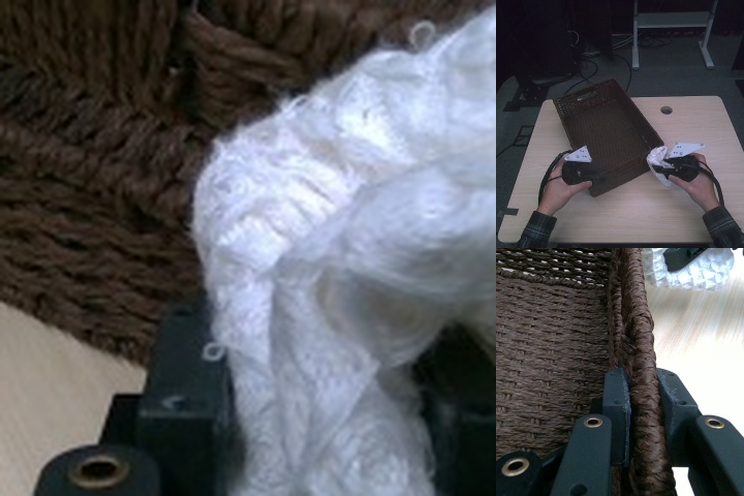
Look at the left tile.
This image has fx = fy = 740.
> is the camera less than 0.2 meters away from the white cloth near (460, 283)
yes
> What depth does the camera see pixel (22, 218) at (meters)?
0.181 meters
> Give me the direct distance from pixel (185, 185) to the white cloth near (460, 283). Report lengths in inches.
3.2 inches
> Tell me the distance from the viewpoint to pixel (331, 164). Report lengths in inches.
3.5 inches
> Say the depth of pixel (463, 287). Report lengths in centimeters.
7.6 centimeters
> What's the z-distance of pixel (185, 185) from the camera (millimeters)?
147 millimeters
